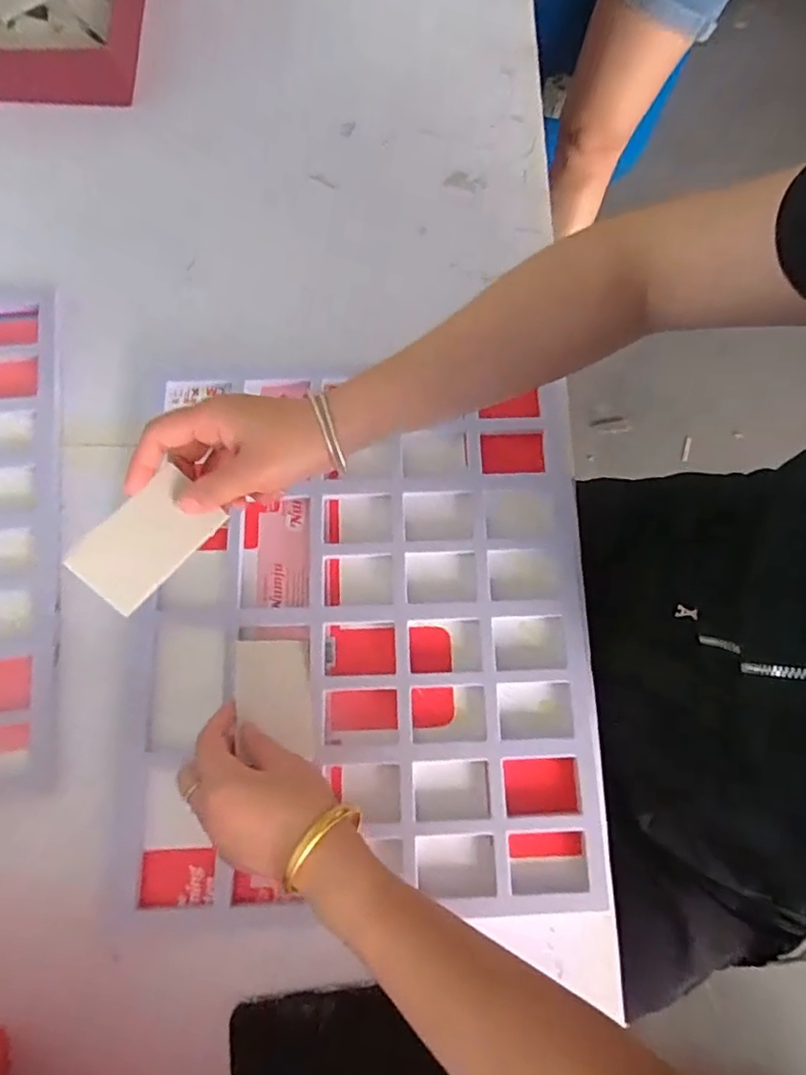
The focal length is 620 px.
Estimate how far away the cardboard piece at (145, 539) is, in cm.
38.8
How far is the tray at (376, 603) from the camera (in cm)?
48.7
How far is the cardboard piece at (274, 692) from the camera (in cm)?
45.9
